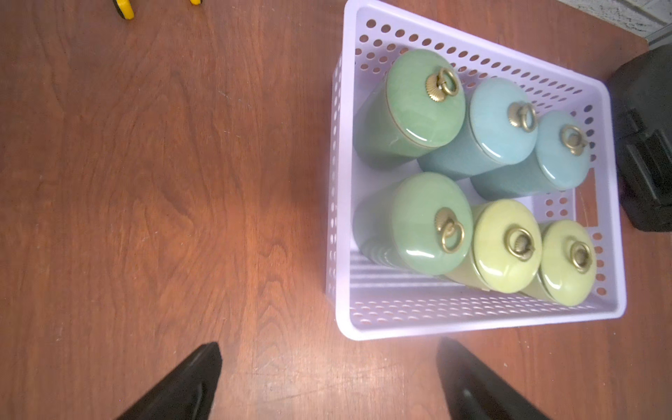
Want to know: the yellow-green canister at (563, 282) or the basket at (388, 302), nearer the gripper tips? -> the basket
